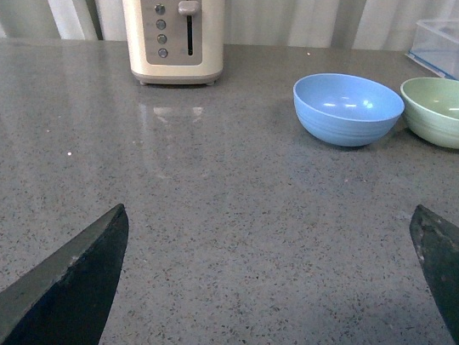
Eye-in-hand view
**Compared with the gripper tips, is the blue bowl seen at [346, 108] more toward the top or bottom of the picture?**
Top.

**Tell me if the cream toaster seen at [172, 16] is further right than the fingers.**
No.

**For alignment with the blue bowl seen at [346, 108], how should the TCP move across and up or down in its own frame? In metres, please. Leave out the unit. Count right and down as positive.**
[0.149, 0.124]

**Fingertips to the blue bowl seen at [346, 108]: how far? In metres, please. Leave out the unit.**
0.409

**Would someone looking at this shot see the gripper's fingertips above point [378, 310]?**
Yes.

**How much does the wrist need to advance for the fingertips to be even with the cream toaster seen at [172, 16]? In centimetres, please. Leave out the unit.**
43.0

